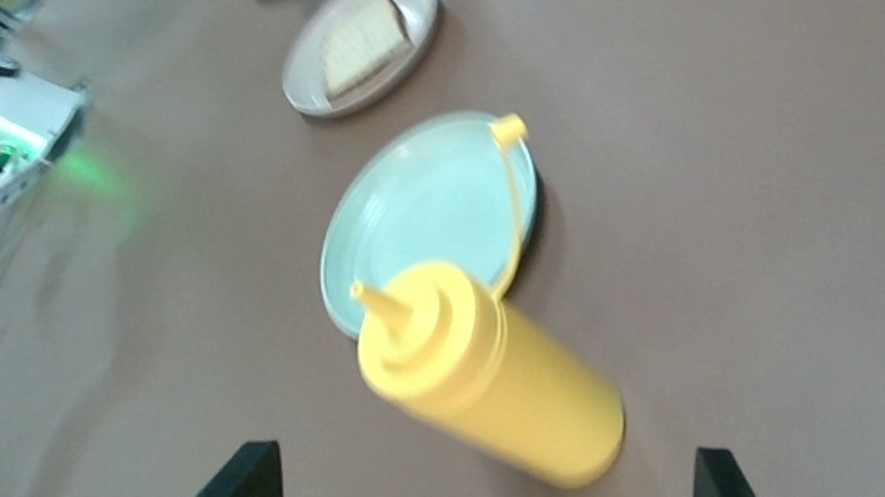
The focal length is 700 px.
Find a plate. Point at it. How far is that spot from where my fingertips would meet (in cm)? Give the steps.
Where the fingertips would meet: at (494, 463), depth ≈ 16.4 cm
Plate: at (430, 200), depth ≈ 57.2 cm
Forward = object depth - fingertip depth = 57.2 - 16.4 = 40.8 cm
Right of the fingertips ≈ -7.9 cm
Down from the fingertips ≈ -6.6 cm
Straight-line distance = √(forward² + right² + down²) = √(40.8² + (-7.9)² + (-6.6)²) = 42.1 cm
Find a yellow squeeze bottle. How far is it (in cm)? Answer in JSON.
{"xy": [450, 350], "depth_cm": 27.7}
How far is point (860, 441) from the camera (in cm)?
34.0
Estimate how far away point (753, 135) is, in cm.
46.6
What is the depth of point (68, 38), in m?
1.346
